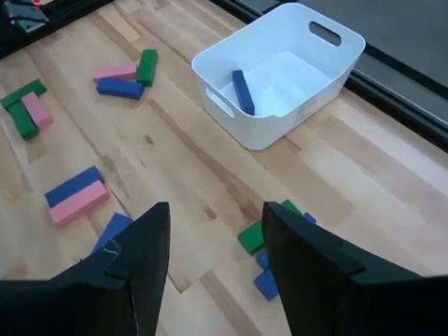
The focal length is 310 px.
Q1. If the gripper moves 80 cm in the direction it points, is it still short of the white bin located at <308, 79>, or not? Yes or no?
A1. no

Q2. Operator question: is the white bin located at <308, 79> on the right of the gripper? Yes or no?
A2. yes

